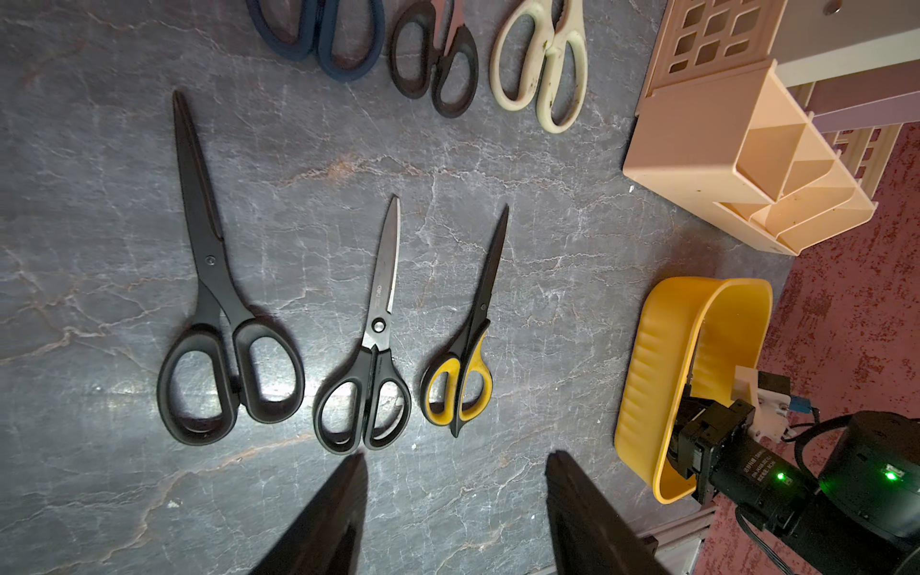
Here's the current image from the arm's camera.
<question>Determine how far the end effector tips are from the yellow storage box near (641,378).
[a] 0.175 m
[b] 0.337 m</question>
<answer>b</answer>
